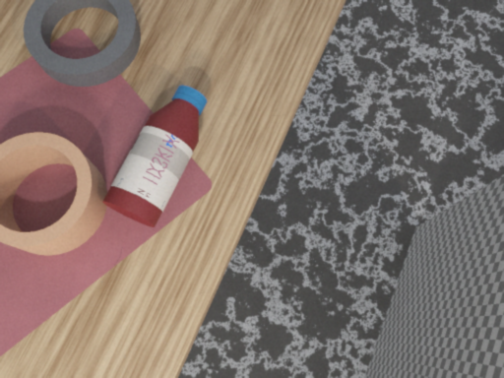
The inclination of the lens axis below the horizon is 74°.
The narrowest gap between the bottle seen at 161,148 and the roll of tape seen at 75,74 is 67 mm.
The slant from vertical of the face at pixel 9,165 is 0°.
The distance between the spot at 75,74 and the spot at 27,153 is 90 mm.
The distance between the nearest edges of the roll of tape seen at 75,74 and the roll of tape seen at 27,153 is 70 mm.
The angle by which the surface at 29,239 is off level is 0°.
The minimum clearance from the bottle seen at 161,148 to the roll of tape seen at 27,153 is 5 mm.
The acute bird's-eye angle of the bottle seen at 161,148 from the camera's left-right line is 66°.
